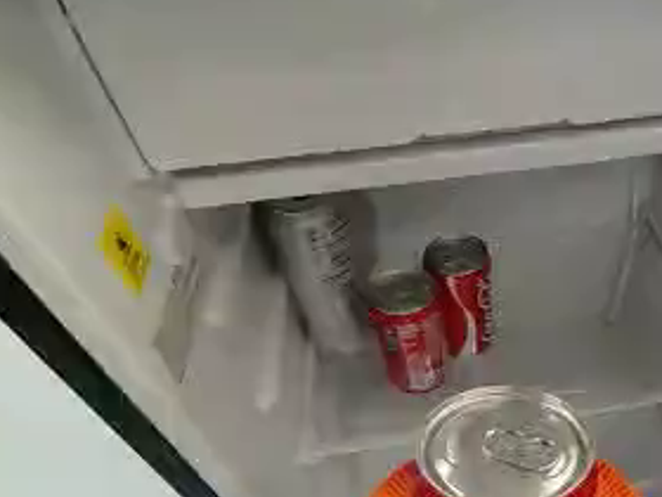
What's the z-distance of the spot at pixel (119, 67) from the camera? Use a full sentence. In this image, the depth of the spot at pixel (119, 67) is roughly 280mm.
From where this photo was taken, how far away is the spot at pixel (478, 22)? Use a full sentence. From the viewpoint of this photo, the spot at pixel (478, 22) is 260mm away.
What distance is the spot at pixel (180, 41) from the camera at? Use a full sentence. Relative to the camera, the spot at pixel (180, 41) sits at a depth of 272mm.
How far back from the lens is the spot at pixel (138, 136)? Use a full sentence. From the viewpoint of this photo, the spot at pixel (138, 136) is 303mm away.
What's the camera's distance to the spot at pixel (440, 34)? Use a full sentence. The photo places the spot at pixel (440, 34) at a depth of 264mm.
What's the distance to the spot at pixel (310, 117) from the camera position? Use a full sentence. The spot at pixel (310, 117) appears at a camera distance of 293mm.
